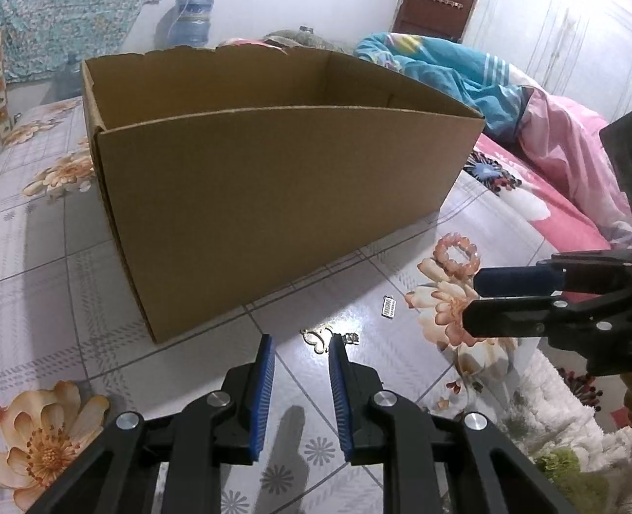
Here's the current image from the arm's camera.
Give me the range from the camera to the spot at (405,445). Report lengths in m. 0.058 meters
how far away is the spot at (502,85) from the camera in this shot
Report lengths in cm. 60.9 centimeters
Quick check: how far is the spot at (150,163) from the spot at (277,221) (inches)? 2.6 inches
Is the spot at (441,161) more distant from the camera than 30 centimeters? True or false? false
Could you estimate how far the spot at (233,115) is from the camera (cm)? 8.0 centimeters
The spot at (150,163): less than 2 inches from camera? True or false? false
